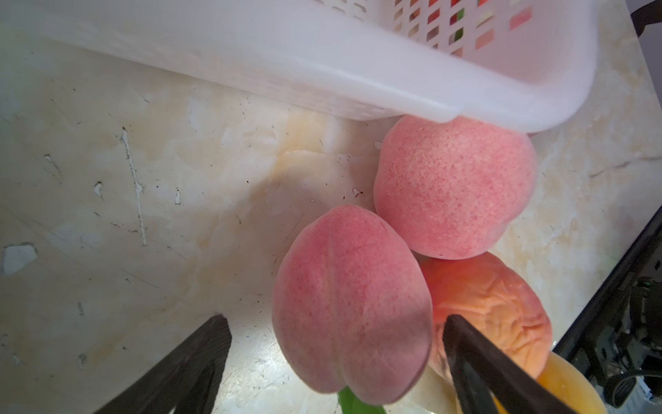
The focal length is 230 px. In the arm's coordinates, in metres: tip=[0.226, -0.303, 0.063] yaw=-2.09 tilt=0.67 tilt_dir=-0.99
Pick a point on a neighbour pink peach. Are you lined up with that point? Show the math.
Neighbour pink peach: pixel (454, 186)
Spot straight below the gripper: (333, 329)
Offset right in the image ≈ 0.048 m
Offset up in the image ≈ 0.055 m
Image right, in the arm's axes = (cos(yaw), sin(yaw)) = (cos(-2.09), sin(-2.09)) = (-0.496, -0.868)
Image up, in the arm's axes = (-sin(yaw), cos(yaw)) = (0.868, -0.496)
Move = offset right × image right + offset up × image up = 0.048 × (-0.496, -0.868) + 0.055 × (0.868, -0.496) = (0.024, -0.069) m
New position = tip + move = (0.226, -0.303) + (0.024, -0.069) = (0.250, -0.372) m
Length of the move = √(0.024² + (-0.069)²) = 0.073 m
Lined up (within 0.02 m)? 0.073 ≥ 0.02, so no
